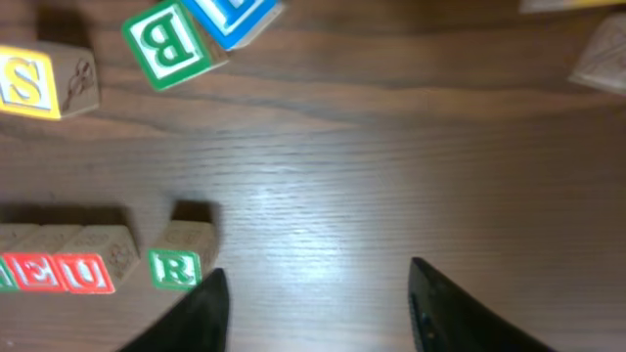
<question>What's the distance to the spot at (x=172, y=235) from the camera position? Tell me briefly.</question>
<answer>Roughly 7.6 inches.</answer>
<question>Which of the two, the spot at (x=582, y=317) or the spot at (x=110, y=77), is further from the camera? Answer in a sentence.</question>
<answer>My answer is the spot at (x=582, y=317).</answer>
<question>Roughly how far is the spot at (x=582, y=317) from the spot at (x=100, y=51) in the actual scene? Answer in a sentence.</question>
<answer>It's about 13.9 inches.</answer>
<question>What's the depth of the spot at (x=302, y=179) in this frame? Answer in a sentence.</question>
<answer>I'd say 7.5 inches.</answer>
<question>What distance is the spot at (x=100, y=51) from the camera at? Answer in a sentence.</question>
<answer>I'd say 6.5 inches.</answer>
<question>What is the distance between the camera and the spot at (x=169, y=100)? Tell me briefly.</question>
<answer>Estimated at 6.8 inches.</answer>
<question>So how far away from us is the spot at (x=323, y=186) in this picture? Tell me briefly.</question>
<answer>Roughly 7.5 inches.</answer>
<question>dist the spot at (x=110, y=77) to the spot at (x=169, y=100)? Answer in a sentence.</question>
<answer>I get 1.3 inches.</answer>
